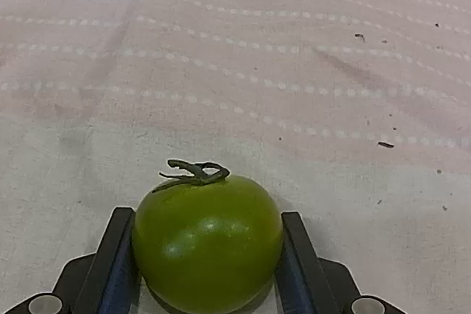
Edge to edge, the green tomato spans 3.6 centimeters.
